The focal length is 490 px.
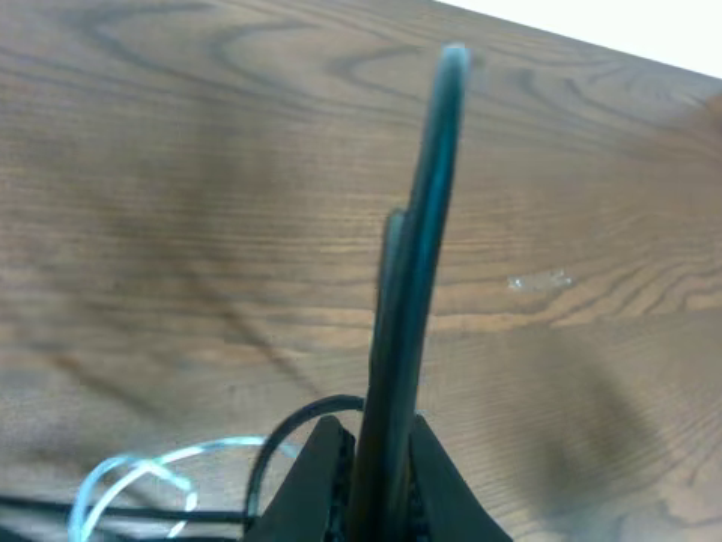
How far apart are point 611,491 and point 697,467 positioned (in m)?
0.138

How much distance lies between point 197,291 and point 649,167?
563 millimetres

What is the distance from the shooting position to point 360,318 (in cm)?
38.1

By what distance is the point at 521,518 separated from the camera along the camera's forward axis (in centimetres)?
40.0

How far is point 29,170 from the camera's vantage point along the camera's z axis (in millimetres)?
309

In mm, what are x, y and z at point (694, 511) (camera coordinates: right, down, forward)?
(343, 247, 489)

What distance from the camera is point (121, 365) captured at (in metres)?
0.305

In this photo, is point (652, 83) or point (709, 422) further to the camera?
point (652, 83)

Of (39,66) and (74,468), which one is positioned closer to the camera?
(74,468)

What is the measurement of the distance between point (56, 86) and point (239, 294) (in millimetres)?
183

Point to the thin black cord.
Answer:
(322, 407)

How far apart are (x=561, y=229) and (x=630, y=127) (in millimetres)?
218

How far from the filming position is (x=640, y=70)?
64.9 cm

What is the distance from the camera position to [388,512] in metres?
0.069

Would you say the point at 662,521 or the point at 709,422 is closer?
the point at 662,521

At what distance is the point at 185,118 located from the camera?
1.183 ft

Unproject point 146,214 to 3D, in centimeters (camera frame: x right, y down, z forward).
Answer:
(-14.4, -3.8, 33.2)

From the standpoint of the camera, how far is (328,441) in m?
0.080
